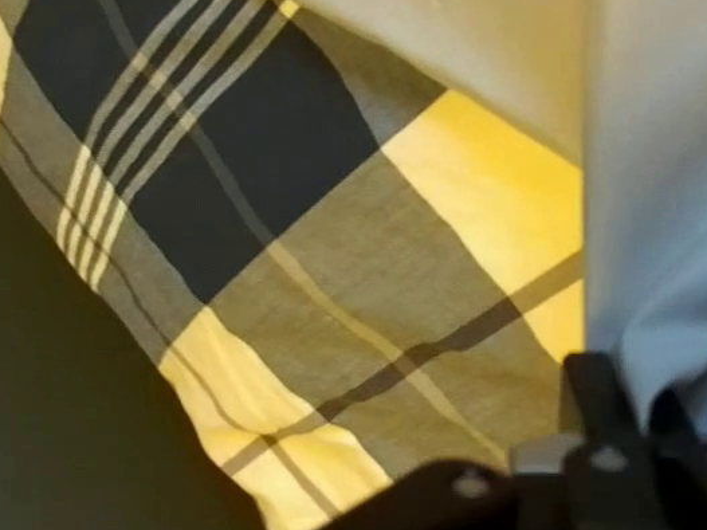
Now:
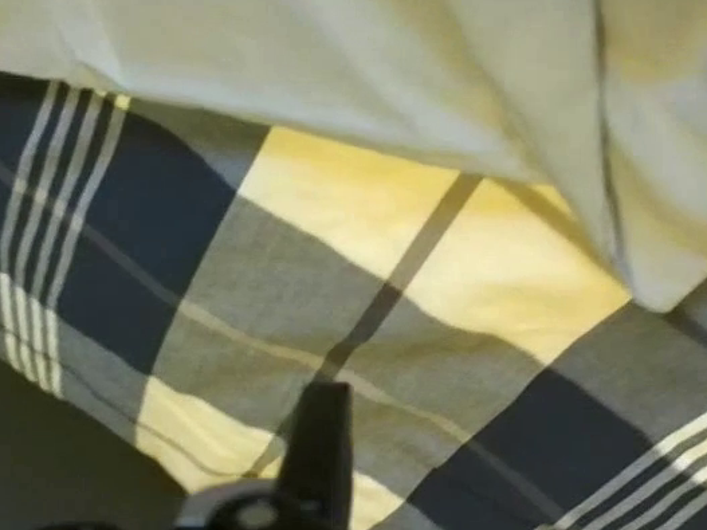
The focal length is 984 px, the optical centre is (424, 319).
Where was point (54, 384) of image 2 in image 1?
[93, 275]
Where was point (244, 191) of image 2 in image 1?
[389, 150]
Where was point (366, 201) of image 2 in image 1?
[517, 208]
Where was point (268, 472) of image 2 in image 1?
[289, 441]
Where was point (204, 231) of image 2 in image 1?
[327, 177]
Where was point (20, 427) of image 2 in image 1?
[29, 294]
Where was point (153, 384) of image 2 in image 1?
[205, 315]
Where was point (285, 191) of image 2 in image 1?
[433, 165]
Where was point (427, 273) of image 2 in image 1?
[550, 305]
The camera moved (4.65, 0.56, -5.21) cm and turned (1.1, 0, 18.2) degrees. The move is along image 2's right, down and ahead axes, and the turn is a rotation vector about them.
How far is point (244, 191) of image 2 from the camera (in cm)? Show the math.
Same point in image 1: (389, 150)
Lens distortion: small
Corrected for the turn = (389, 150) rotated by (-1.1, 0, -18.2) degrees = (341, 188)
Disparity in x = 341 - 244 = 97 px
Pixels from centre = 341 - 424 = -83 px
Depth = (focal length · move right - pixels from centre · move ahead) / disparity = (984 · 4.65 - (-83) · (-5.21)) / 97 = (4575.6 - 432.43) / 97 = 4143.17 / 97 = 42.7 cm
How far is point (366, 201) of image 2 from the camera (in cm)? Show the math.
Same point in image 1: (517, 208)
Lens distortion: small
Corrected for the turn = (517, 208) rotated by (-1.1, 0, -18.2) degrees = (481, 203)
Disparity in x = 481 - 366 = 115 px
Pixels from centre = 481 - 424 = 57 px
Depth = (focal length · move right - pixels from centre · move ahead) / disparity = (984 · 4.65 - 57 · (-5.21)) / 115 = (4575.6 - (-296.97)) / 115 = 4872.57 / 115 = 42.4 cm
